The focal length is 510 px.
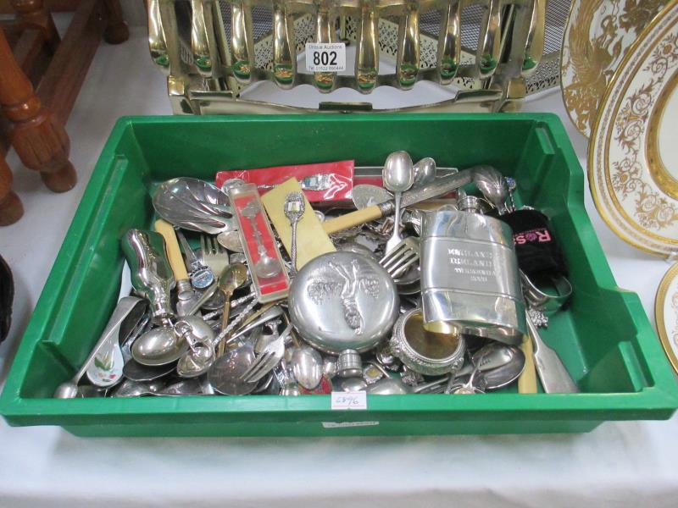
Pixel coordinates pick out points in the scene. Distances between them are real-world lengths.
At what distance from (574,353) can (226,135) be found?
1.58 ft

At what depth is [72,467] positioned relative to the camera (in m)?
0.47

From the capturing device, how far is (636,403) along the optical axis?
1.35 feet

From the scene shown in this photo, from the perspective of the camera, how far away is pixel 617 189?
56cm

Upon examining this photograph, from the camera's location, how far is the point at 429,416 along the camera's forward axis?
0.42 meters

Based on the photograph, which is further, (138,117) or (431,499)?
(138,117)

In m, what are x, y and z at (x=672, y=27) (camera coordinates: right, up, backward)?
(0.33, 0.23, -0.51)

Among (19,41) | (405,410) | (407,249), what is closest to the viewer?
(405,410)

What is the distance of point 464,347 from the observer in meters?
0.50

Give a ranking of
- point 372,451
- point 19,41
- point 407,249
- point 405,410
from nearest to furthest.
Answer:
point 405,410 → point 372,451 → point 407,249 → point 19,41

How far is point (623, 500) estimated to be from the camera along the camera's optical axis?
483 mm

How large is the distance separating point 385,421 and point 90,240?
36 cm

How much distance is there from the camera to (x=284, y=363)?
51 centimetres

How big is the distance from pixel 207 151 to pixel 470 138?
13.4 inches

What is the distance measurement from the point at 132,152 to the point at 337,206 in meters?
0.27

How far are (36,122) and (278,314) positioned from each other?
1.33 ft

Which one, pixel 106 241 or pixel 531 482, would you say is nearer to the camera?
pixel 531 482

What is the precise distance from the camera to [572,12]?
629 millimetres

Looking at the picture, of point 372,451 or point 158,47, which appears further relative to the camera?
point 158,47

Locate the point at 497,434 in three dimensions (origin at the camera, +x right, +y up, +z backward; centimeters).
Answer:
(15, -17, -49)

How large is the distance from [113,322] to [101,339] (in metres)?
0.02

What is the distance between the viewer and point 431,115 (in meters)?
0.64

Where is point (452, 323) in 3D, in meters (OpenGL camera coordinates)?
(0.11, -0.07, -0.48)
